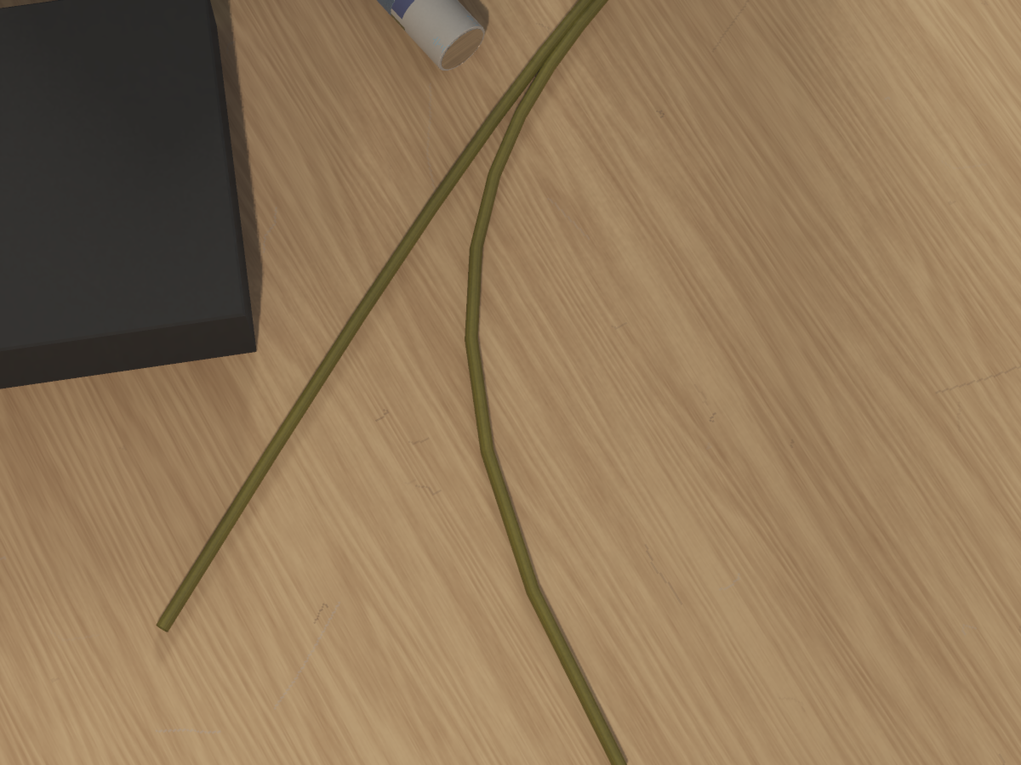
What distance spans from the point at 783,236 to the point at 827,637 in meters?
0.142

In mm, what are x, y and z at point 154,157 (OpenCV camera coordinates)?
(-119, -75, 764)

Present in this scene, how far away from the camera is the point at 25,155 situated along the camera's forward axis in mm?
764

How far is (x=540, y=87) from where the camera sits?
0.805 meters

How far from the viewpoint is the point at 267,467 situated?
29.75 inches

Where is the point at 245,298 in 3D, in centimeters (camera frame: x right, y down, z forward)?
(-8.8, -2.8, 75.6)

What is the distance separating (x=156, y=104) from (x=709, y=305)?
19.9cm

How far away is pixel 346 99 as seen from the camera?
808mm

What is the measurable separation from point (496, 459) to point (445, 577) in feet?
0.141

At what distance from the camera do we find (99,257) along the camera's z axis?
2.464ft

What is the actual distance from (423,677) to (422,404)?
0.093 metres

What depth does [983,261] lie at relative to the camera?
0.784 m

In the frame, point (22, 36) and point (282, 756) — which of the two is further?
point (22, 36)

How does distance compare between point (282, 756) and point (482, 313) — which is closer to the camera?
point (282, 756)

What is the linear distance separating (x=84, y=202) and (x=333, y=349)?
9.5 cm

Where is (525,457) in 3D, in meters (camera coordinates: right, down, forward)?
(0.005, 0.025, 0.760)

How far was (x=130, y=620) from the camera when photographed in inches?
29.19

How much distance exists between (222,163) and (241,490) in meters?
0.109

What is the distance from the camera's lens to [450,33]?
79.4 cm

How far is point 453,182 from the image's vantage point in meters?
0.792
